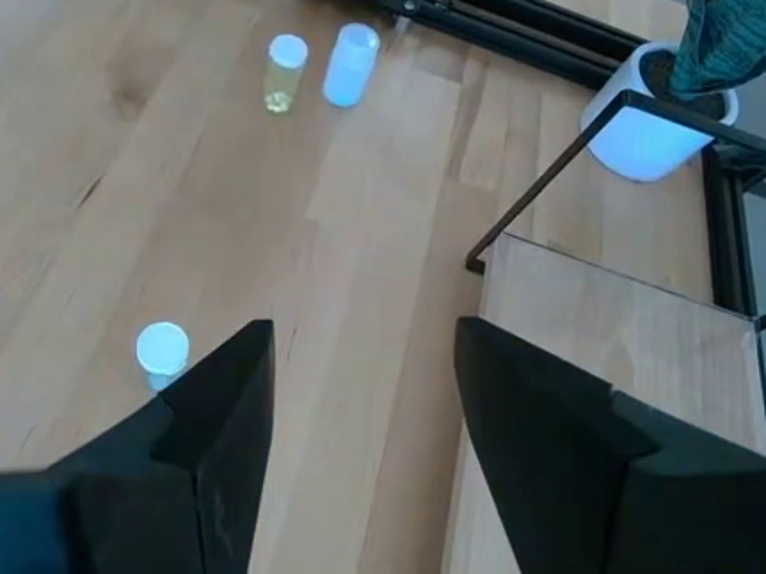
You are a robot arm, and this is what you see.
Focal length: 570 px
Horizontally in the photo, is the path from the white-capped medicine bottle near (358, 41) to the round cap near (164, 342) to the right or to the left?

left

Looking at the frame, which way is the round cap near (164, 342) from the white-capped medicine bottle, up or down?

down

